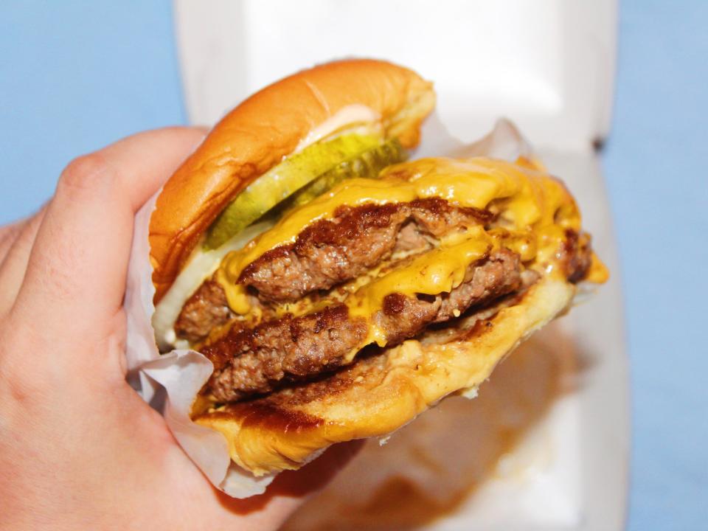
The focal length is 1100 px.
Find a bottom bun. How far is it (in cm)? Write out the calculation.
Position in the image: (383, 385)
Edge pixels: (229, 453), (571, 299)
Size in the image = sqrt((571 - 229)**2 + (453 - 299)**2) = 375 px
True size ~ 10.1 cm
Distance from the camera = focal length * true size / size in the image = 1100 * 10.1 / 375 = 29.6 cm
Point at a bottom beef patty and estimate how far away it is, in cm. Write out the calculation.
Position in the image: (344, 331)
Edge pixels: (209, 382), (521, 271)
Size in the image = sqrt((521 - 209)**2 + (382 - 271)**2) = 331 px
True size ~ 9.0 cm
Distance from the camera = focal length * true size / size in the image = 1100 * 9.0 / 331 = 29.9 cm
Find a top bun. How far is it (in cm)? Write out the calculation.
Position in the image: (273, 143)
Edge pixels: (149, 236), (397, 66)
Size in the image = sqrt((397 - 149)**2 + (236 - 66)**2) = 301 px
True size ~ 8.4 cm
Distance from the camera = focal length * true size / size in the image = 1100 * 8.4 / 301 = 30.7 cm
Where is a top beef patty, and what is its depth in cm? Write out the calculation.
Position in the image: (330, 255)
Edge pixels: (175, 324), (487, 211)
Size in the image = sqrt((487 - 175)**2 + (324 - 211)**2) = 332 px
True size ~ 9.1 cm
Distance from the camera = focal length * true size / size in the image = 1100 * 9.1 / 332 = 30.2 cm
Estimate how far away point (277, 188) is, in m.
0.307
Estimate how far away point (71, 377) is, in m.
0.301
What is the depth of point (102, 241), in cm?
30.7
